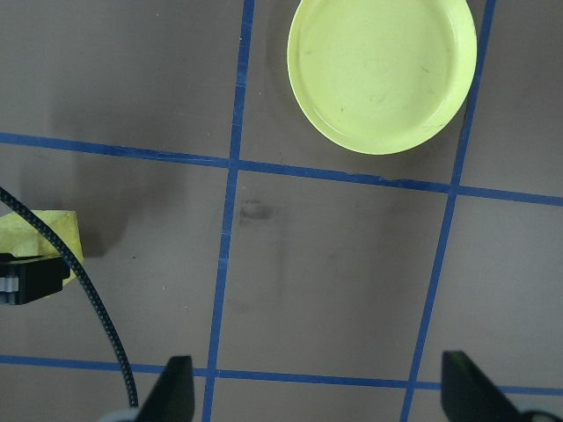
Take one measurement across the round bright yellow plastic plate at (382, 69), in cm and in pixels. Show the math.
Physical span ≈ 17.9 cm
Opposite edges: (289, 77), (471, 77)
Span in pixels = 471 − 289 = 182 px
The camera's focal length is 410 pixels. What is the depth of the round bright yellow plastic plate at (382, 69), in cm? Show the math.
Depth = focal length × physical span ÷ span in pixels = 410 × 17.9 ÷ 182 = 40.3 cm
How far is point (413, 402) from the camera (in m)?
0.493
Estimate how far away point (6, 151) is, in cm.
39.3
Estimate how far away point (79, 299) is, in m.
0.431
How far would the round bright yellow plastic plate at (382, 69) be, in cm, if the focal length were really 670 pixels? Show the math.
Depth = focal length × physical span ÷ span in pixels = 670 × 17.9 ÷ 182 = 65.9 cm
